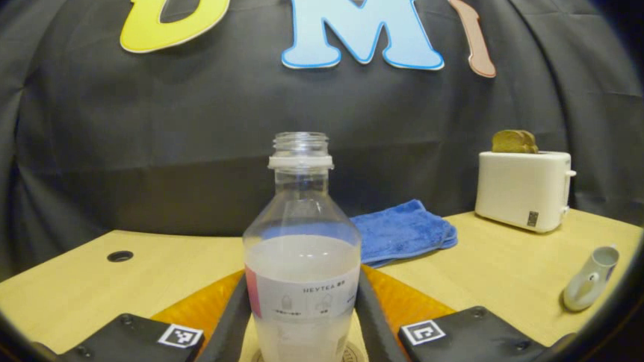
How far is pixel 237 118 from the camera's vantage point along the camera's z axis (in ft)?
1.43

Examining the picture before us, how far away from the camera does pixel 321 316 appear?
0.10 meters

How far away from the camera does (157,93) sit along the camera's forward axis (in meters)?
0.40

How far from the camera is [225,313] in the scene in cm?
8.9

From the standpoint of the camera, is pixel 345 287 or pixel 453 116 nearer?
pixel 345 287

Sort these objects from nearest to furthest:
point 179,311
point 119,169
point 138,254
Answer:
point 179,311, point 138,254, point 119,169

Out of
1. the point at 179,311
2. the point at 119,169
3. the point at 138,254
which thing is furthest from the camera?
the point at 119,169

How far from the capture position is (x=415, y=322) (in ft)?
0.26

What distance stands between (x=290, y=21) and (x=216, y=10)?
19.1 centimetres

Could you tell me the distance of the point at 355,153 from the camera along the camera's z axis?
483 millimetres

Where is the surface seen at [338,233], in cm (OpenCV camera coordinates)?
(0.8, 2.8, 11.0)

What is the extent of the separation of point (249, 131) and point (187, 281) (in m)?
0.33

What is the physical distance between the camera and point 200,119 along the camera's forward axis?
0.43 m

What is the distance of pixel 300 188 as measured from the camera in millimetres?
114

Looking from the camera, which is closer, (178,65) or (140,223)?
(178,65)

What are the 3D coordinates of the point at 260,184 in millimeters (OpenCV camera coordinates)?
(-123, 9, 466)

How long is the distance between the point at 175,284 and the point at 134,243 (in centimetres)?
23.8

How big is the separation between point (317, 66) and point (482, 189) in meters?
0.50

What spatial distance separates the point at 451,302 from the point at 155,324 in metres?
0.30

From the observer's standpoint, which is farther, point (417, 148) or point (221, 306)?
point (417, 148)

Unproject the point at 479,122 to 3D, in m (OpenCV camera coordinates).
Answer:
(0.421, -0.164, 0.514)

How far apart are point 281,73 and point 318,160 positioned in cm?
40.6

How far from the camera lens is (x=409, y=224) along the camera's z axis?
433 mm
